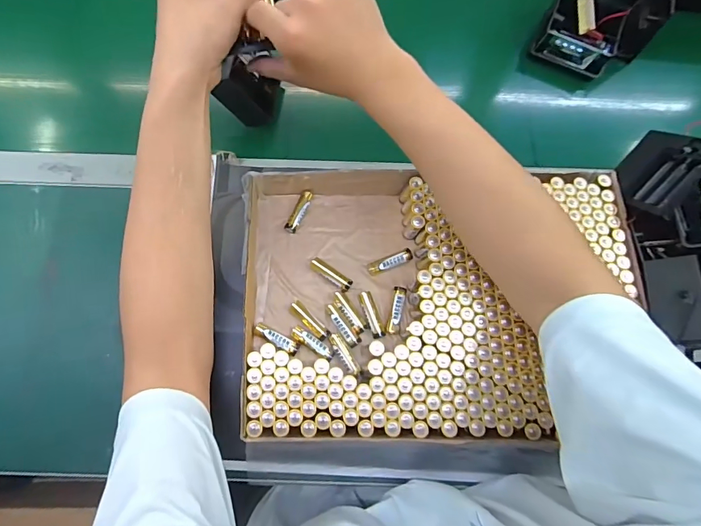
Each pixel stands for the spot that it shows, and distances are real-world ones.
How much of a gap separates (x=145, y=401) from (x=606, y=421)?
0.314 meters

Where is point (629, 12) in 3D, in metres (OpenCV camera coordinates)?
(0.351, -0.323, 0.558)

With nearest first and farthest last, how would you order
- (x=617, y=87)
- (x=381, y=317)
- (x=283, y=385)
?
(x=283, y=385) → (x=381, y=317) → (x=617, y=87)

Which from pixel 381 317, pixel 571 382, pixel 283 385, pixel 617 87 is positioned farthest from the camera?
pixel 617 87

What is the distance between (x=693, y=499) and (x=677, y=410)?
0.144 feet

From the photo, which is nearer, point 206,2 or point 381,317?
point 206,2

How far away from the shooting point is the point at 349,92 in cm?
35.7

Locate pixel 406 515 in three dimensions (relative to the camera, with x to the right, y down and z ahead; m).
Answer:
(0.044, 0.212, 0.372)

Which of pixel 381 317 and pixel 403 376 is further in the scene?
pixel 381 317

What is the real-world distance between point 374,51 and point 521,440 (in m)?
0.354

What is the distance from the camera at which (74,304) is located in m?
0.423

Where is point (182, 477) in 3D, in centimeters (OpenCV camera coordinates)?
(-11.8, 14.8, 28.2)

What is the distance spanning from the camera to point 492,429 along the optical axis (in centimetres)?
38.7

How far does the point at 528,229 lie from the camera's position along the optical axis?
13.92 inches

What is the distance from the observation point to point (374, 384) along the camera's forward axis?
38.3 centimetres

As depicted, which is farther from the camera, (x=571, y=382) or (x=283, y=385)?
(x=283, y=385)

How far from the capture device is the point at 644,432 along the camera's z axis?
0.263m

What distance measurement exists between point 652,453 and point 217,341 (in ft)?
1.099

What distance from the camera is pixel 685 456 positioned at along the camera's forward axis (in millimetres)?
246

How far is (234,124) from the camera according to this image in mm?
488

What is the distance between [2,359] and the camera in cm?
39.6

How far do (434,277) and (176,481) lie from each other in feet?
0.908

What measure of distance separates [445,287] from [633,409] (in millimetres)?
173
